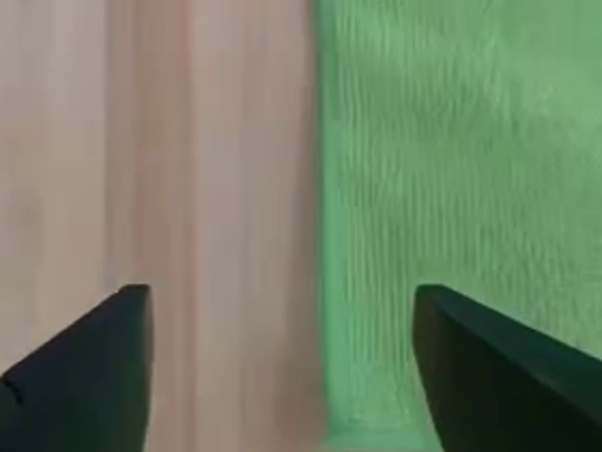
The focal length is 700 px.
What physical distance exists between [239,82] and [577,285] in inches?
3.92

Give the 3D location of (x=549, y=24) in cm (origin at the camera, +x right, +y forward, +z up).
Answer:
(6.3, 18.4, 5.2)

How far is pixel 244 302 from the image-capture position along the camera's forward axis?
18.1 cm

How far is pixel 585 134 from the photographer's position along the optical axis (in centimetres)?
17.8

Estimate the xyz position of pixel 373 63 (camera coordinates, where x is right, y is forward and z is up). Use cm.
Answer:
(1.9, 18.8, 4.3)

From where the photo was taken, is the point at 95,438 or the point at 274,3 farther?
the point at 274,3

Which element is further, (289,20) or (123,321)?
(289,20)

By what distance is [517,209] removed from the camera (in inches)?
6.96

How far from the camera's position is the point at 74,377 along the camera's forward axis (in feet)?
0.23

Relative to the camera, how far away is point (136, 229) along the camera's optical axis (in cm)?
18.8

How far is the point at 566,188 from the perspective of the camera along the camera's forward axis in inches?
6.94

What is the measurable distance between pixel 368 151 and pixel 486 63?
0.04 meters

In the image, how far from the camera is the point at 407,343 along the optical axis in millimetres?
175

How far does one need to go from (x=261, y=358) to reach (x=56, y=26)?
0.377 ft

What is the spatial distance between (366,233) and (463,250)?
0.078 feet

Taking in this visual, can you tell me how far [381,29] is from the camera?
0.19 meters

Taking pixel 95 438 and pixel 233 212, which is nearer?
pixel 95 438

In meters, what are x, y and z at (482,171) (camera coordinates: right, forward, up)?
(0.045, 0.180, 0.014)

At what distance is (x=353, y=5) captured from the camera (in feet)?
0.63

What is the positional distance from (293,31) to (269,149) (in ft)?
0.11
